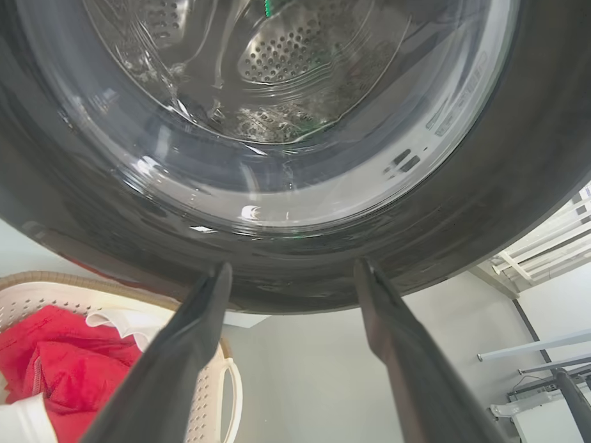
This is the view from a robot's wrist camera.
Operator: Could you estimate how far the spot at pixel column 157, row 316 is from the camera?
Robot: ~42.5 cm
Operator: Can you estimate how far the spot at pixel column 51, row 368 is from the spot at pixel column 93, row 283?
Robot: ~12.0 cm
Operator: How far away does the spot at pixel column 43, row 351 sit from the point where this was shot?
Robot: ~37.8 cm
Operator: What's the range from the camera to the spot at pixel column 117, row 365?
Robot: ~37.8 cm
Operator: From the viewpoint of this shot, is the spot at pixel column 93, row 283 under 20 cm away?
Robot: no
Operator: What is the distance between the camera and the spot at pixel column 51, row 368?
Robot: ~37.2 cm
